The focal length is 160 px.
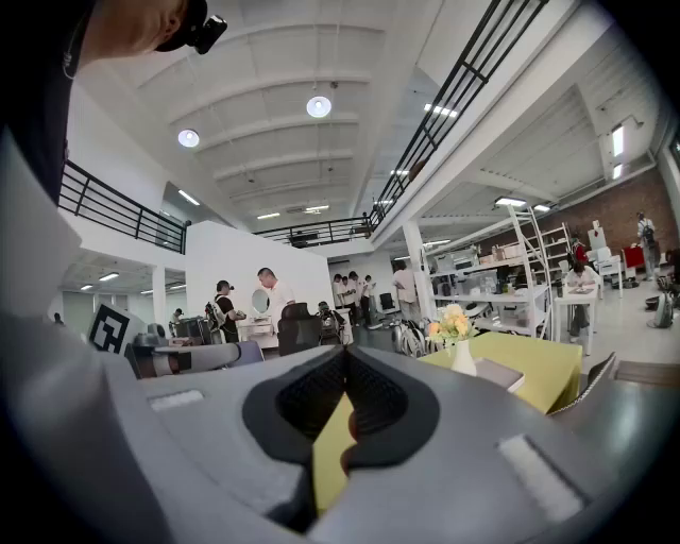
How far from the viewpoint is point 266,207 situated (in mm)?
6241

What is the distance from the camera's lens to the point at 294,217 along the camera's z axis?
22.247 feet

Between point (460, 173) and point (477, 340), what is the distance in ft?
6.79

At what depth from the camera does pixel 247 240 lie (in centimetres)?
310.3

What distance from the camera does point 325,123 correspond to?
3.52 metres

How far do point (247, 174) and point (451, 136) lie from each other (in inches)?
222.68

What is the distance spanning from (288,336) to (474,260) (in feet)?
8.87

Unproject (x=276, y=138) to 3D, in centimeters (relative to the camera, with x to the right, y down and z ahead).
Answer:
(-181.8, -369.6, 362.4)

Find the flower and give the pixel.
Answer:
[460,326]

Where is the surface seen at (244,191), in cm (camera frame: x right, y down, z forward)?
(-362.2, -292.0, 518.3)

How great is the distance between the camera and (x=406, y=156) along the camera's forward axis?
2816 mm

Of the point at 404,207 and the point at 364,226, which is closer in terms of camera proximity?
the point at 404,207

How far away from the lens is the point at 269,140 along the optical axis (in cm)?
361.0

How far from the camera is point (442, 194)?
7.408ft

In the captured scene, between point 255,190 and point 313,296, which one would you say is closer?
point 313,296

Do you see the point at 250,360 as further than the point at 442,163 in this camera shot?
No

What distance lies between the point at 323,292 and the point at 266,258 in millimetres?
1468

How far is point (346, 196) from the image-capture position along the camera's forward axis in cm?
660.9
